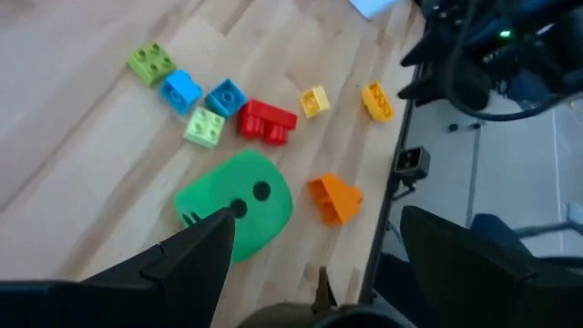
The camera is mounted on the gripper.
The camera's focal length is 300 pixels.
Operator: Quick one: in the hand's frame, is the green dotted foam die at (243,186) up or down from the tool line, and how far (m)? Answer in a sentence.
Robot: For the arm to point straight at the green dotted foam die at (243,186), its up/down shift in the tool frame is 0.045 m down.
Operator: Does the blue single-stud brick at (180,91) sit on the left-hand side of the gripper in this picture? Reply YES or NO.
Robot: YES
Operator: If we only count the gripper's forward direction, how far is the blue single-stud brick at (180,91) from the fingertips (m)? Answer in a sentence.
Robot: To be level with the blue single-stud brick at (180,91), the gripper must still advance 0.196 m.
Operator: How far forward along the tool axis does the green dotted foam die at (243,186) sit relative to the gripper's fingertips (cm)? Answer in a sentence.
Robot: To be level with the green dotted foam die at (243,186), the gripper must still advance 13.1 cm.
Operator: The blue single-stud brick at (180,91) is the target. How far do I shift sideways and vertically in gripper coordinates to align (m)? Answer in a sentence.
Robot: The sideways and vertical offset from the gripper's axis to the blue single-stud brick at (180,91) is 0.120 m left and 0.027 m up.
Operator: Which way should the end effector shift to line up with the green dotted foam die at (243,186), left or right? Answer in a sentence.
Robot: Relative to the gripper, the green dotted foam die at (243,186) is on the left.
